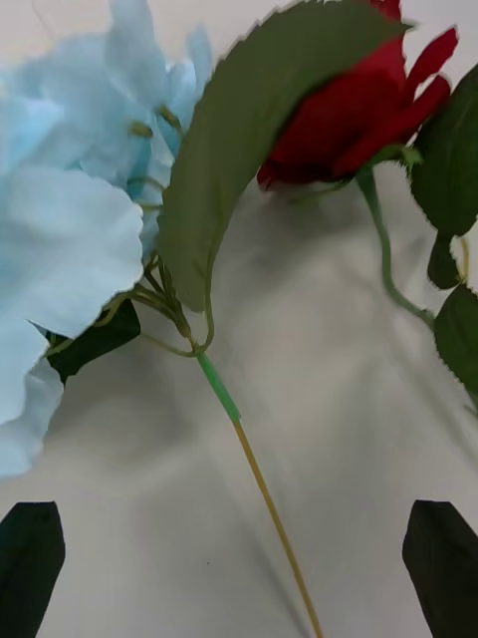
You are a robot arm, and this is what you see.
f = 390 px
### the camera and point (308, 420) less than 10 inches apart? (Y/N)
Y

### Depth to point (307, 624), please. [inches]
7.1 inches

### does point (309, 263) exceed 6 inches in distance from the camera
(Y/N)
Y

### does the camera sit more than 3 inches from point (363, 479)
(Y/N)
Y

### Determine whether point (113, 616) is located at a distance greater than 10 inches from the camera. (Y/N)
N

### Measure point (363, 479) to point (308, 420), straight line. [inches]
1.7 inches

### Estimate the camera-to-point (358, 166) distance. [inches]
6.3 inches

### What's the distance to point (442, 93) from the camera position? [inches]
5.7 inches

